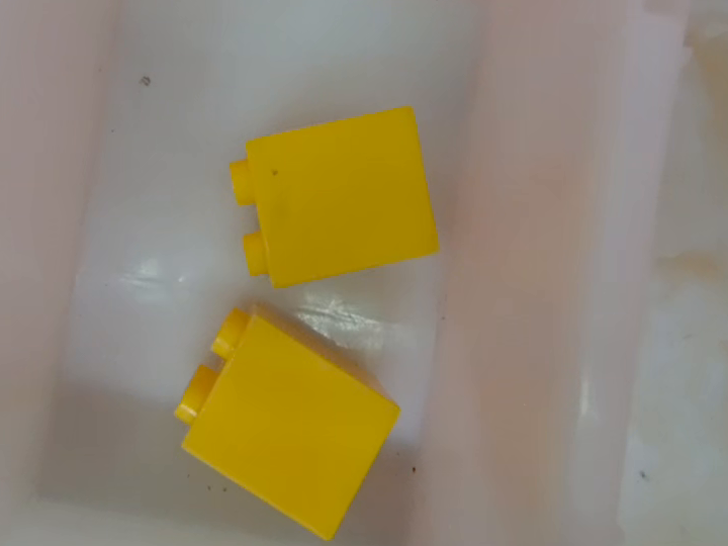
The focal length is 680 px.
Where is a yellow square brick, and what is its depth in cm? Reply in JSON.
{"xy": [293, 421], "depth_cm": 14.9}
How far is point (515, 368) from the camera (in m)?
0.13
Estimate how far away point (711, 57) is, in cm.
18.9
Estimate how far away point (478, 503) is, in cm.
13.7
